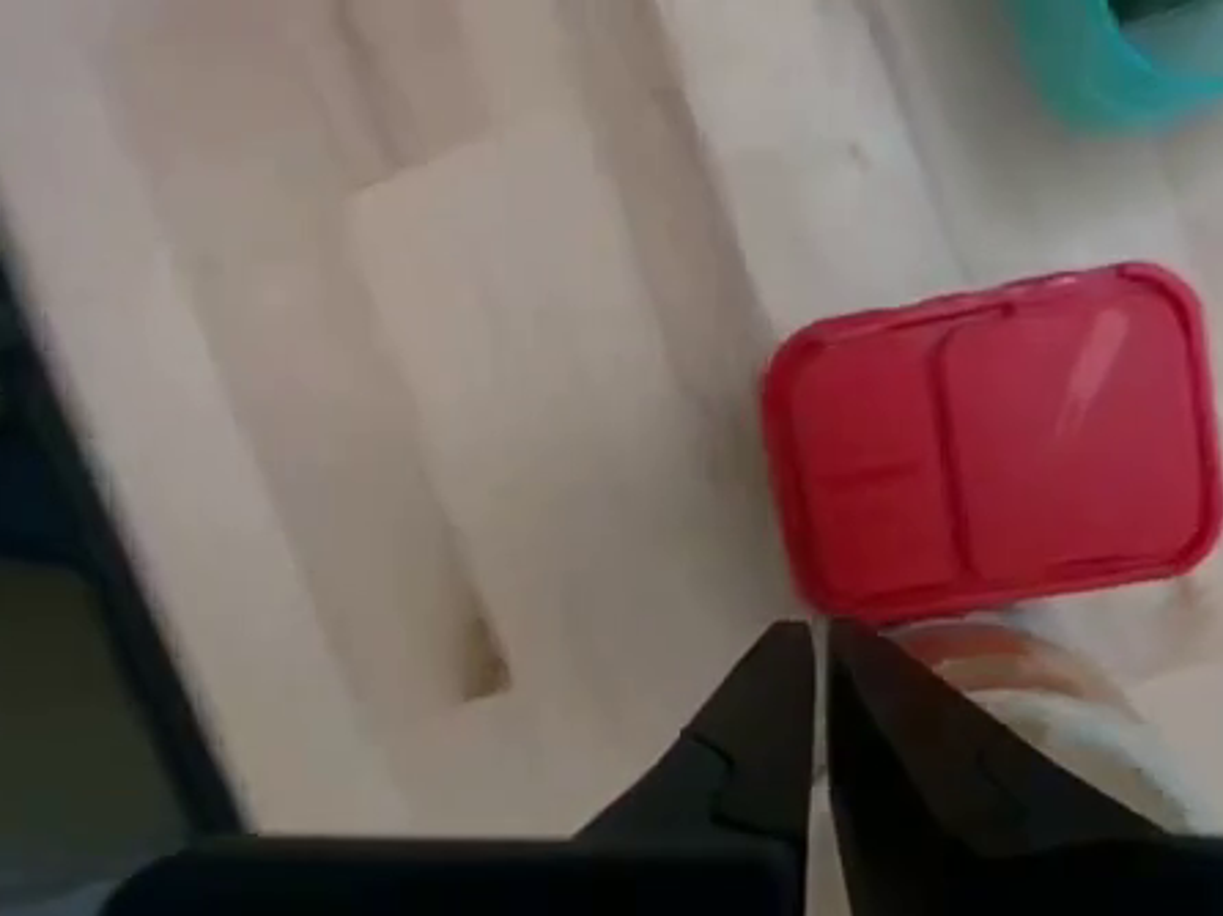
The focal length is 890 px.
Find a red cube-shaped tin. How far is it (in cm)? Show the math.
Location: (988, 423)
Endpoints: (775, 482), (1213, 409)
Size in pixels = sqrt((1213 - 775)**2 + (482 - 409)**2) = 444 px
Real size ~ 6.4 cm
Distance from the camera = focal length * real size / size in pixels = 890 * 6.4 / 444 = 12.8 cm
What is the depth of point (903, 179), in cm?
20.4
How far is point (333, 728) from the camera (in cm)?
24.4
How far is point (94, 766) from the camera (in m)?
0.26
